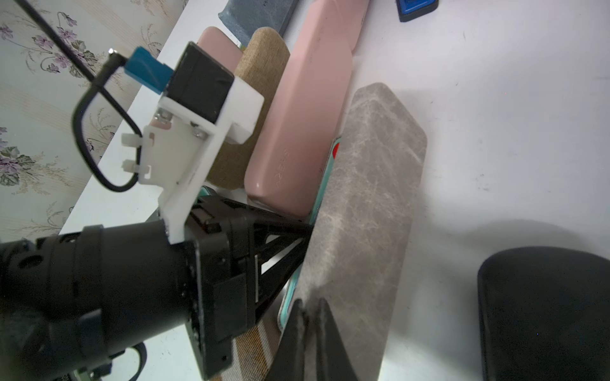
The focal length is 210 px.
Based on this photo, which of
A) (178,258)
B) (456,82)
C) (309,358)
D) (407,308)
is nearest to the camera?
(309,358)

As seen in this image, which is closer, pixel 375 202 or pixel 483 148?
pixel 375 202

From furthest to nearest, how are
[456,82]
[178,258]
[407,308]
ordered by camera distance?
1. [456,82]
2. [407,308]
3. [178,258]

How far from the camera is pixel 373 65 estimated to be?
22.1 cm

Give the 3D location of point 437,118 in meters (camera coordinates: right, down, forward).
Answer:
(0.110, -0.055, 0.177)

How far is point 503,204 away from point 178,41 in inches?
24.93

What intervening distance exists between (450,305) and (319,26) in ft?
0.69

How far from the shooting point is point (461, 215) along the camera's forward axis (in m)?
0.15

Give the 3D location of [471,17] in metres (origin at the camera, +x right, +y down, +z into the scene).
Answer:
(0.151, -0.145, 0.193)

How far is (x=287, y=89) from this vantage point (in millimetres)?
158

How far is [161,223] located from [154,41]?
0.64 metres

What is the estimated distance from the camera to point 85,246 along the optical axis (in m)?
0.10

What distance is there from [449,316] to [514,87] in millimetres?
163

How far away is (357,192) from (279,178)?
0.07 m

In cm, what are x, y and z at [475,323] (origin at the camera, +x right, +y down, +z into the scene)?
(10.5, 7.7, 13.1)

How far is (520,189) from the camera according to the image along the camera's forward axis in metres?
0.14

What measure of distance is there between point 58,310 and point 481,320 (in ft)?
0.63

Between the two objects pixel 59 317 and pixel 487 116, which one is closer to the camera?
pixel 59 317

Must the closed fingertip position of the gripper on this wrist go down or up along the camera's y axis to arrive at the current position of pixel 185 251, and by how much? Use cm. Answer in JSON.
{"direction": "up", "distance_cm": 2.0}

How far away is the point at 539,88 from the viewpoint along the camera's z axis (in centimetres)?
15.4

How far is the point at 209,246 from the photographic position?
9.8 centimetres

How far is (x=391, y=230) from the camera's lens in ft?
0.41

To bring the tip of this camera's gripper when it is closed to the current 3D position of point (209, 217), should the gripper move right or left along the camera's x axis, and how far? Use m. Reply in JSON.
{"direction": "left", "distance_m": 0.052}

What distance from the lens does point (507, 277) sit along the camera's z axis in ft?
0.35

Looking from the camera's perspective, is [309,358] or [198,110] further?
[198,110]

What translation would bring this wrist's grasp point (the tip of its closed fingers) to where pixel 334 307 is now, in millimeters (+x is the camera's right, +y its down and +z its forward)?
(13, -1, 2)

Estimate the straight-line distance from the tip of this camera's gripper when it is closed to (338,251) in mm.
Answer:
29
